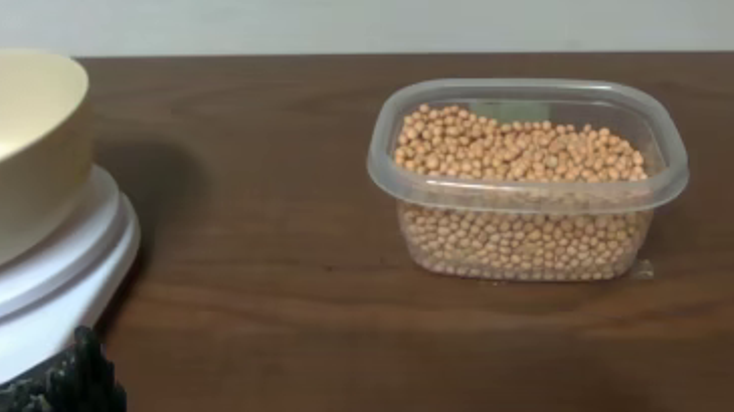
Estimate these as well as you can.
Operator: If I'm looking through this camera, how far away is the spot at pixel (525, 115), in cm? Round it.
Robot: I'd estimate 38 centimeters.
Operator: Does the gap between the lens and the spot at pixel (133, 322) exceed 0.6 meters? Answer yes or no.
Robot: no
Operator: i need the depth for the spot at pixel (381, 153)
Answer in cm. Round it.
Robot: Depth: 33 centimeters.
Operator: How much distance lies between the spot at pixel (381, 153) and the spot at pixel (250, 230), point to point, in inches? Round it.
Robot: roughly 5 inches
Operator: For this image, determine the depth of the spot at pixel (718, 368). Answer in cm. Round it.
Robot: The spot at pixel (718, 368) sits about 29 centimeters away.
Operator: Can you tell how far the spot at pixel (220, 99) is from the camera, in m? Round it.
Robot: Around 0.56 meters.
